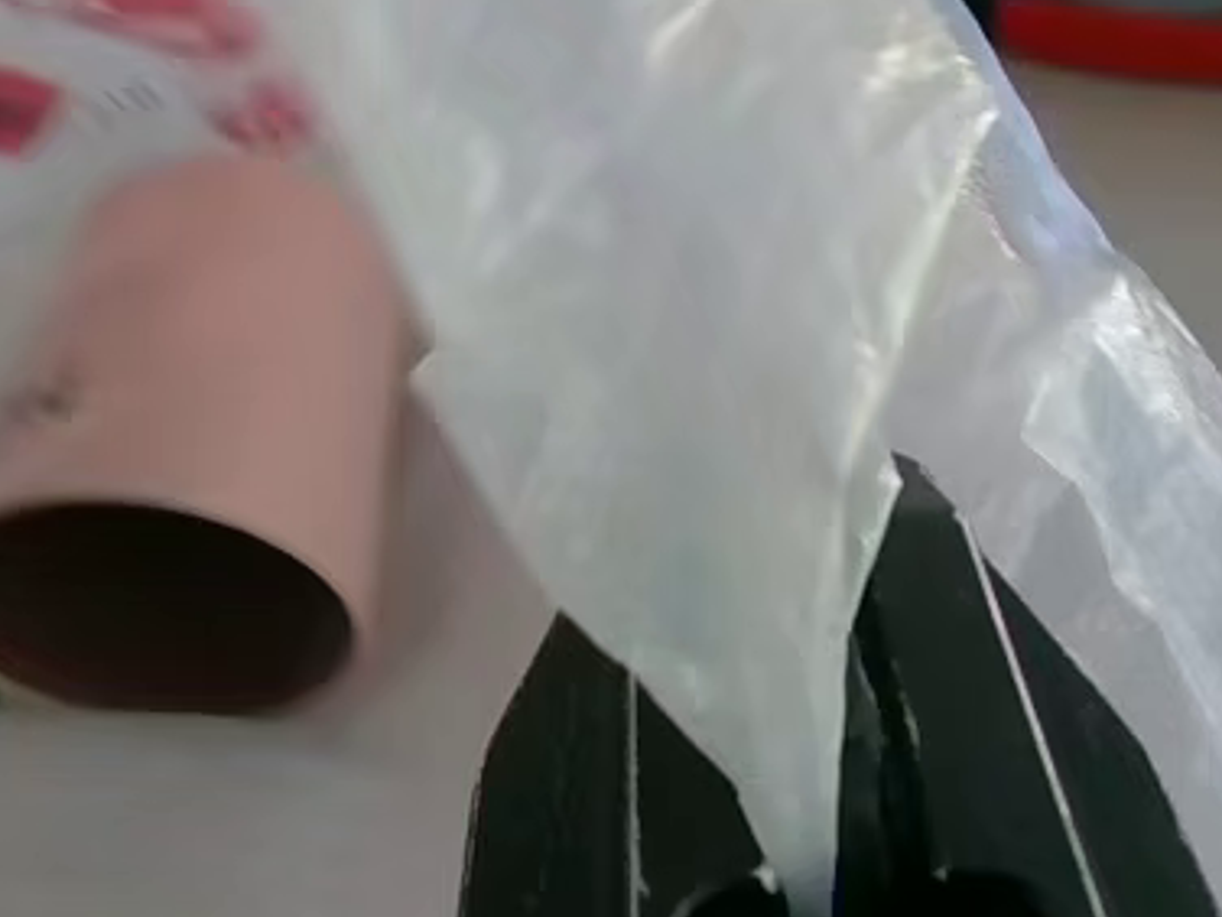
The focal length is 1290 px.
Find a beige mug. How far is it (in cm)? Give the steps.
Pixel: (183, 476)
Endpoints: (31, 368), (380, 535)
Size in pixels = sqrt((380 - 31)^2 + (535 - 368)^2) = 387 px
Real size: about 6.9 cm
Distance = focal length * real size / size in pixels = 1290 * 6.9 / 387 = 23.0 cm
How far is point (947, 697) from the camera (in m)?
0.06
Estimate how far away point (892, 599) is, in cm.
6.7
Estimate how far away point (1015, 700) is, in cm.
6.3
